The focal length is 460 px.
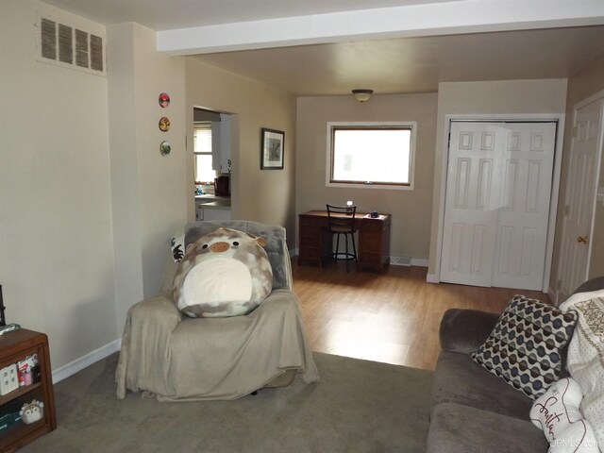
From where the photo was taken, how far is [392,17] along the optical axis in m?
2.68

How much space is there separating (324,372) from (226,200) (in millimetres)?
3184

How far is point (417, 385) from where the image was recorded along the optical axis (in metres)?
2.92

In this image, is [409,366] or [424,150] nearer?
[409,366]

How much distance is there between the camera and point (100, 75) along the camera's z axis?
309 cm

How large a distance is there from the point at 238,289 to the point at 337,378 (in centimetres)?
92

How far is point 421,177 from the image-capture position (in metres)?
6.04

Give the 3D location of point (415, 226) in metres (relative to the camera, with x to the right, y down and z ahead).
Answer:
(1.54, -0.01, 6.17)

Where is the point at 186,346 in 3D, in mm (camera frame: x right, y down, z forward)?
(-638, 665, 2516)

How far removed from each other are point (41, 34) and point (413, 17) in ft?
7.09

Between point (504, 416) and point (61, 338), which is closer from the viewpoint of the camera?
point (504, 416)

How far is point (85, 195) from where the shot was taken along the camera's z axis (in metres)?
3.05

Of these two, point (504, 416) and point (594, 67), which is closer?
point (504, 416)

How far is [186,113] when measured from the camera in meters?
4.07

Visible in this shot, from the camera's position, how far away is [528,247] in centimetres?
504

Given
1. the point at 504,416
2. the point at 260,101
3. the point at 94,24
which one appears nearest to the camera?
the point at 504,416

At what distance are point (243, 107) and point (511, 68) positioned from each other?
8.80 feet

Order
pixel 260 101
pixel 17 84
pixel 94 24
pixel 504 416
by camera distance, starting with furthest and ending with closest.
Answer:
pixel 260 101, pixel 94 24, pixel 17 84, pixel 504 416

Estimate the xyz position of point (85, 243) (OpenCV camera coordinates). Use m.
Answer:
(-1.46, 0.11, 3.08)

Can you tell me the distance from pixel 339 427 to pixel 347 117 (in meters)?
4.61

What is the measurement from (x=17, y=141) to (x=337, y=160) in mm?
4464

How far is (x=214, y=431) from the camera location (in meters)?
2.38

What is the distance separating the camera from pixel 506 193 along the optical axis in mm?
5051
